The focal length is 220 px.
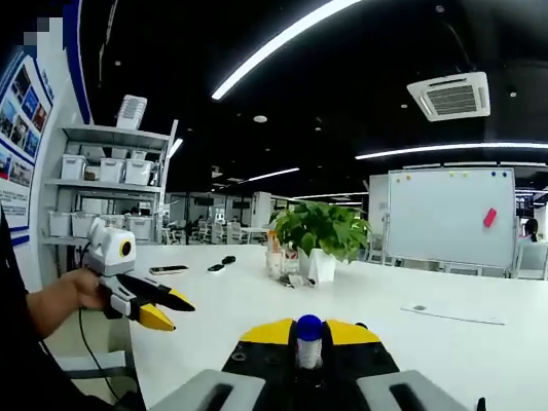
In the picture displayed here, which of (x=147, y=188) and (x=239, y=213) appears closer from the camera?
(x=147, y=188)

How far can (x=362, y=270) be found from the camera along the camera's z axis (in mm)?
941

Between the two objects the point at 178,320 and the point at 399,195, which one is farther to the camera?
the point at 399,195

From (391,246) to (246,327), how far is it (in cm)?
123.9

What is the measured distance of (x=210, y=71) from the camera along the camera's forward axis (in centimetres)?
237.4

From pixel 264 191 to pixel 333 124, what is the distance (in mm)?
3026

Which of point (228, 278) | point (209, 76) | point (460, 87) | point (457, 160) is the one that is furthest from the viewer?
point (457, 160)

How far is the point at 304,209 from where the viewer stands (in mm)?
772

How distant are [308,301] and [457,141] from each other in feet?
13.42

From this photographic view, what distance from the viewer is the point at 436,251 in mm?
1030

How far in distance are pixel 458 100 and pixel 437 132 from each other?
4.313 feet

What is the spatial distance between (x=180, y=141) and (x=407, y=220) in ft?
14.46

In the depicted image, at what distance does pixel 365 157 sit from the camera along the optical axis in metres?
4.35

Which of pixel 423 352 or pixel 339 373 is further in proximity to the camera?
pixel 423 352

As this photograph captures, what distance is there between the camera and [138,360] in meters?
0.21

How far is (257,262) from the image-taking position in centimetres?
112.7

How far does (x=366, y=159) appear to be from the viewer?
4.50 m

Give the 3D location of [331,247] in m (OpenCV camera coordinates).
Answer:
(0.188, 0.136, 0.683)

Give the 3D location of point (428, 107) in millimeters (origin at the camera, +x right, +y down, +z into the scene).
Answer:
(1821, -1268, 1955)

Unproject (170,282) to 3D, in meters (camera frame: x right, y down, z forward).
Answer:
(-0.354, 0.244, 0.632)

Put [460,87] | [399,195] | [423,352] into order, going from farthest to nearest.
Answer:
[460,87], [399,195], [423,352]

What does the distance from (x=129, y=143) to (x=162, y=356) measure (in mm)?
2731

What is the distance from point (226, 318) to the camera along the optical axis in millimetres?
420
